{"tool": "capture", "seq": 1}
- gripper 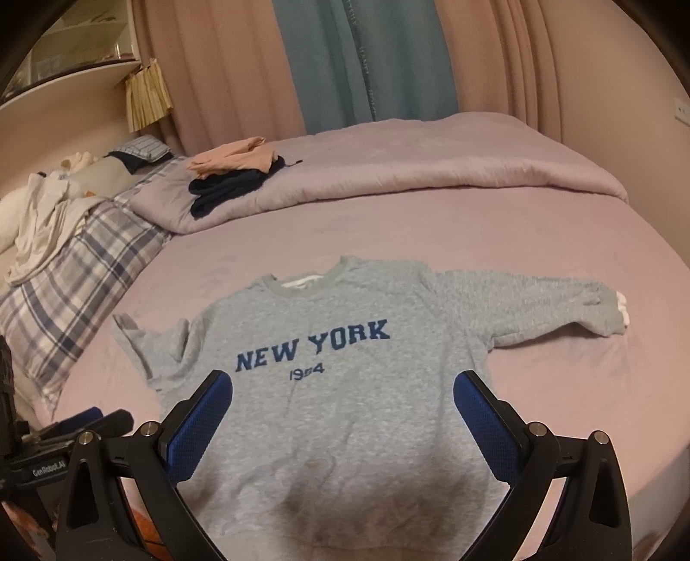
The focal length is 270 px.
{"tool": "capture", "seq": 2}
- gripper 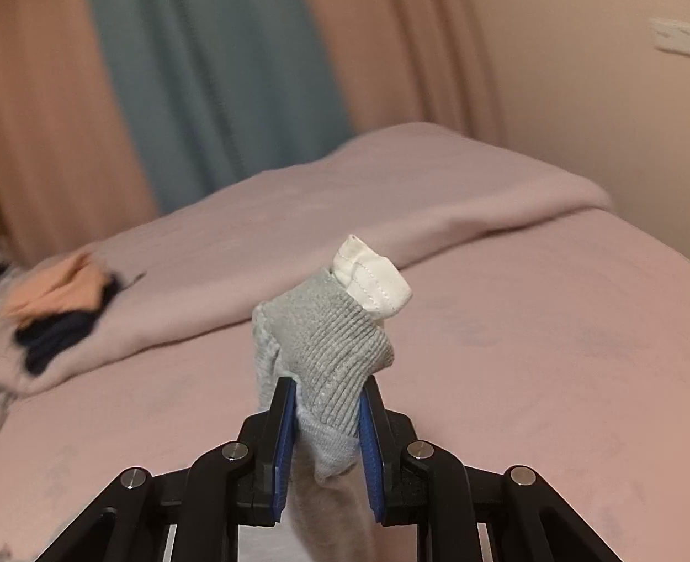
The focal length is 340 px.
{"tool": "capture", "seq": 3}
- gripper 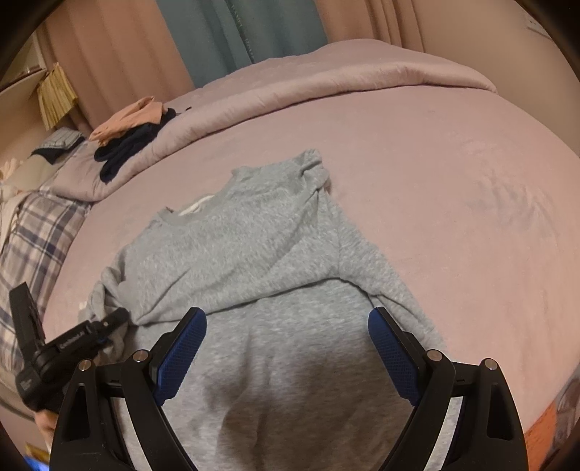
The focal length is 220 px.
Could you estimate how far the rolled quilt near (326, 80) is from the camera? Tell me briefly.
44.6 cm or so.

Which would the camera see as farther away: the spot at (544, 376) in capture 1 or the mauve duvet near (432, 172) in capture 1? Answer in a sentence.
The mauve duvet near (432, 172) in capture 1 is the farther one.

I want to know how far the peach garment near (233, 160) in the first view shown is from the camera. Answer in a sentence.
Its depth is about 66.8 cm.

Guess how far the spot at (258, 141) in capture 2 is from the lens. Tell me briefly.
Around 125.2 cm.

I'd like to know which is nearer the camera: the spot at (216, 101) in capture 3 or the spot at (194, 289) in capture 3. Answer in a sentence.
The spot at (194, 289) in capture 3 is nearer.

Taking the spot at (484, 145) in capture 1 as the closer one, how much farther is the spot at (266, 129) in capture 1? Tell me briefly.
by 56.0 cm

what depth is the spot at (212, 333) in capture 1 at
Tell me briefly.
39.9 cm from the camera.

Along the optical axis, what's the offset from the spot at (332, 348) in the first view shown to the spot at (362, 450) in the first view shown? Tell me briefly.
Close to -10.8 cm.

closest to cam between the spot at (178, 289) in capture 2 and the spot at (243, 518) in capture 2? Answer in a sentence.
That would be the spot at (243, 518) in capture 2.

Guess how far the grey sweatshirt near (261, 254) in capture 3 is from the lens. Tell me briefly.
About 21.6 cm from the camera.

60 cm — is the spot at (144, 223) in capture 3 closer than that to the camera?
yes

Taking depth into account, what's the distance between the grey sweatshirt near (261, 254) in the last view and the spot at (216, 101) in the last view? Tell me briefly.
Best guess: 55.7 cm.

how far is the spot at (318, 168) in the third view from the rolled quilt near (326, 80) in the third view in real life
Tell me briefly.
Close to 39.1 cm.

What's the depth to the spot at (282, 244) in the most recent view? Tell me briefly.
21.6 cm, roughly.

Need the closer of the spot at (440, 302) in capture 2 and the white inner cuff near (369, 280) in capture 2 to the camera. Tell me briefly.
The white inner cuff near (369, 280) in capture 2.

